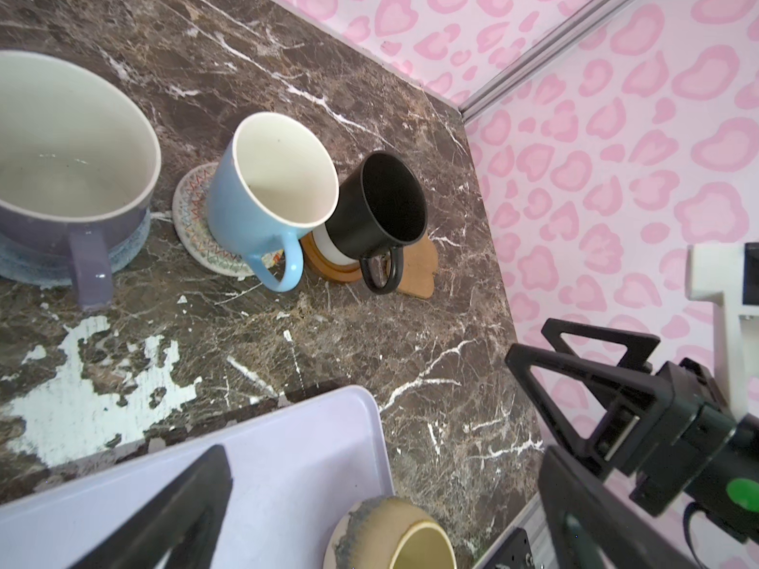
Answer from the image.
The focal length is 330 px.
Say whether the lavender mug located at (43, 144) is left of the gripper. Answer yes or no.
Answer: yes
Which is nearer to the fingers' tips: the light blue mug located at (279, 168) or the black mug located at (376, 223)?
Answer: black mug
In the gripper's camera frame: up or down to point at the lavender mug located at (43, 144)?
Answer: up
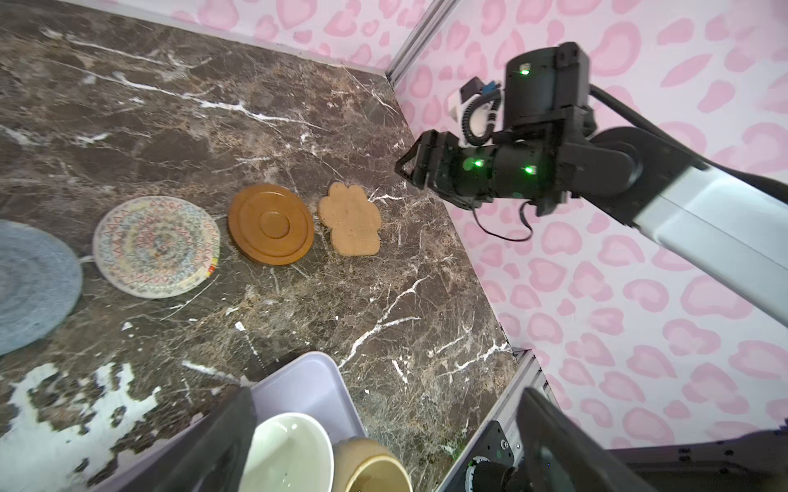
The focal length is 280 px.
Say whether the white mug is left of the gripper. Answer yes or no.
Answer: yes
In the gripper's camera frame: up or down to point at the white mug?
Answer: down
